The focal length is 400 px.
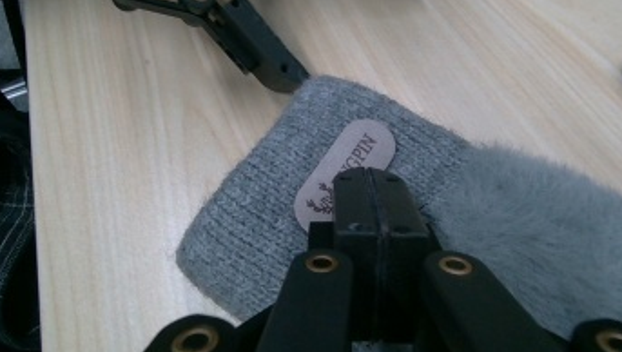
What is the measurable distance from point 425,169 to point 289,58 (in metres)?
0.064

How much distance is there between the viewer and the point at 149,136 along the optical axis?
16.7 cm

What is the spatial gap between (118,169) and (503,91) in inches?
6.13

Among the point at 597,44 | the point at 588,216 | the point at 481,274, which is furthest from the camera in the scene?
the point at 597,44

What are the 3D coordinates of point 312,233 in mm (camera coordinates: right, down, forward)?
(1, 13, 91)

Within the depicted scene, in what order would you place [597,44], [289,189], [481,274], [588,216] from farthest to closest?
1. [597,44]
2. [289,189]
3. [588,216]
4. [481,274]

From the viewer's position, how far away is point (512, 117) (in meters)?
0.143

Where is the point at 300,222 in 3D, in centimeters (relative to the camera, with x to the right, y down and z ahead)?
(-0.3, 1.3, 11.5)

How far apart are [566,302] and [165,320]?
4.63 inches

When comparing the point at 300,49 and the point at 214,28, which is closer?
the point at 214,28

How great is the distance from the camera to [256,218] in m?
0.127

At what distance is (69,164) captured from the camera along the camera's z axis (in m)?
0.169

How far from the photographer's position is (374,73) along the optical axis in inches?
6.36

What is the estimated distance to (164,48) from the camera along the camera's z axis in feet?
0.620

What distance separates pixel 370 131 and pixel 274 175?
35mm

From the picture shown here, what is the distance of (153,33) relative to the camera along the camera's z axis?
0.195 meters

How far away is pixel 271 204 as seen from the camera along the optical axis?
128 millimetres

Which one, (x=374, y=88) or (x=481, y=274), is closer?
(x=481, y=274)

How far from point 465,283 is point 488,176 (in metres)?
0.058

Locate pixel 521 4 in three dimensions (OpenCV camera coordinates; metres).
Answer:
(0.091, -0.074, 0.164)

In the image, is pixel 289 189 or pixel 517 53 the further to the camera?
pixel 517 53

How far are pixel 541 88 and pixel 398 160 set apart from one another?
6.8cm

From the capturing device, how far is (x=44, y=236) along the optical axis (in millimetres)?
155
